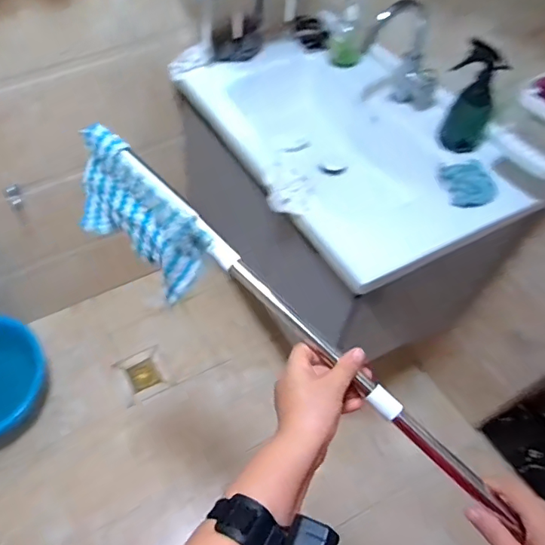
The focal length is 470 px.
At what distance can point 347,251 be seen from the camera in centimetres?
117.4

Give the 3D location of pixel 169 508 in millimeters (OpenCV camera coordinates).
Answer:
(-288, 638, 1195)

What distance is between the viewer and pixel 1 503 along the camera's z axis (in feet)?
3.551

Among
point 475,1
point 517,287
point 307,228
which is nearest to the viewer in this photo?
point 307,228

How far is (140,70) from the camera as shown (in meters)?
1.088

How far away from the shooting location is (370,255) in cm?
115.4

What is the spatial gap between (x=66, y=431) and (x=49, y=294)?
420 millimetres

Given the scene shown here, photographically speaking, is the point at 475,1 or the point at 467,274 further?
the point at 467,274

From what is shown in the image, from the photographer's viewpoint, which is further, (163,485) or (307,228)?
(163,485)

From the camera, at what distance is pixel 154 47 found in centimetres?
105.8

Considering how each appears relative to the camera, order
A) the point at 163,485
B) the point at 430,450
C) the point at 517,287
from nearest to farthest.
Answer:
the point at 430,450, the point at 517,287, the point at 163,485

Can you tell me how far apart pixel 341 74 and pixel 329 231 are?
35.2 centimetres

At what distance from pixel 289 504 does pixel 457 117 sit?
2.707 feet

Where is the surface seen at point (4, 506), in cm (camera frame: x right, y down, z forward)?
(-70.3, 60.8, 107.9)

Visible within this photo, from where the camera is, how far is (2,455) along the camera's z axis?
1.186 meters

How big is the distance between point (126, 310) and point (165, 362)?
209 millimetres

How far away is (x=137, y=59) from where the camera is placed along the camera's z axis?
3.499 ft

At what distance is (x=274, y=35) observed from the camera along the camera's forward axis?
1152 mm

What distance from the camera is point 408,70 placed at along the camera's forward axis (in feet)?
3.355

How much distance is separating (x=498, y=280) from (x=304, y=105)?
583 millimetres

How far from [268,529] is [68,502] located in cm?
103.8

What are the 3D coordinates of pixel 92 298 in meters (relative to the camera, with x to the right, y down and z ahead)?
(-0.594, 0.085, 1.417)

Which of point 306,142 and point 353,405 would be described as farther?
point 306,142
